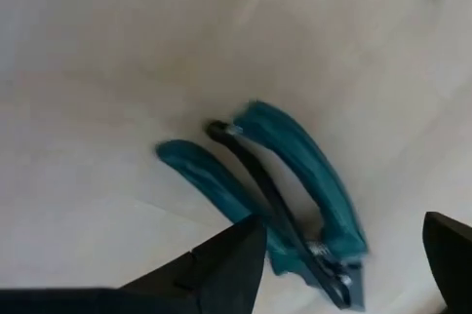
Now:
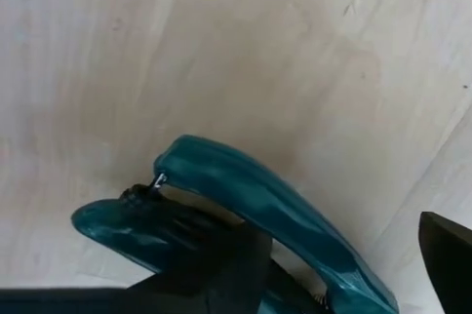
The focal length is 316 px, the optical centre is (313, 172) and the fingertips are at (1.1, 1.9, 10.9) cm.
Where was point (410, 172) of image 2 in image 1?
[400, 140]
